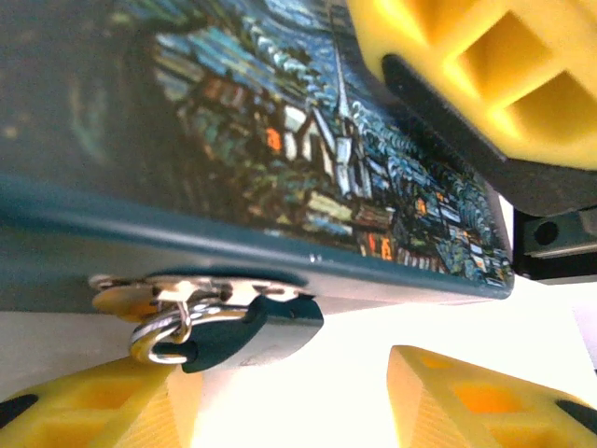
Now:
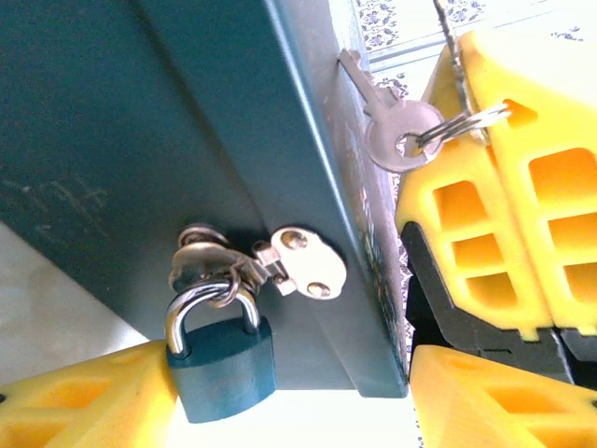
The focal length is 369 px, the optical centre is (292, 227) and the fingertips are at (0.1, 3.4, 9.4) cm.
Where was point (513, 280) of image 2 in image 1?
[583, 80]
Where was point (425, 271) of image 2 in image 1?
[440, 119]
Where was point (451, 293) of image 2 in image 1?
[492, 140]
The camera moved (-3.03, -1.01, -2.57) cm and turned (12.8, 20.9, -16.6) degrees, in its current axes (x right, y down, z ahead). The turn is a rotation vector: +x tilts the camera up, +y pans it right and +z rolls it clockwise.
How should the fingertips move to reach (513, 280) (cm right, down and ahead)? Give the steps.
Match in image 1: (583, 80)
Lens distortion: small
With the camera's turn undone = (583, 80) rotated by (-12.8, -20.9, 16.6) degrees = (414, 239)
Parallax in x = 414 - 513 = -99 px
Pixels from centre = 414 - 292 = 122 px
Depth = (focal length * move right - pixels from centre * move ahead) / parallax = (369 * (-3.03) - 122 * (-2.57)) / (-99) = (-1118.07 - (-313.54)) / (-99) = -804.53 / (-99) = 8.1 cm
Right of the camera = (x - centre x) * depth / focal length = (513 - 292) * 8.1 / 369 = 4.9 cm
Down from the camera = (y - centre y) * depth / focal length = (280 - 227) * 8.1 / 369 = 1.2 cm
From the fingertips = (right, down, depth) - fingertips = (4.9, 1.2, 8.1) - (0.1, 3.4, 9.4) = (4.8, -2.2, -1.3) cm
Between the fingers? no
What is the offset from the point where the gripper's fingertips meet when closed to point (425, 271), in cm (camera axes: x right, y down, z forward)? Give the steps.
Match in image 1: (440, 119)
Lens distortion: small
With the camera's turn undone = (440, 119) rotated by (-12.8, -20.9, 16.6) degrees = (308, 232)
Parallax in x = 308 - 425 = -117 px
Pixels from centre = 308 - 292 = 16 px
Depth = (focal length * move right - pixels from centre * move ahead) / parallax = (369 * (-3.03) - 16 * (-2.57)) / (-117) = (-1118.07 - (-41.12)) / (-117) = -1076.95 / (-117) = 9.2 cm
Right of the camera = (x - centre x) * depth / focal length = (425 - 292) * 9.2 / 369 = 3.3 cm
Down from the camera = (y - centre y) * depth / focal length = (271 - 227) * 9.2 / 369 = 1.1 cm
From the fingertips = (right, down, depth) - fingertips = (3.3, 1.1, 9.2) - (0.1, 3.4, 9.4) = (3.2, -2.3, -0.2) cm
Between the fingers? no
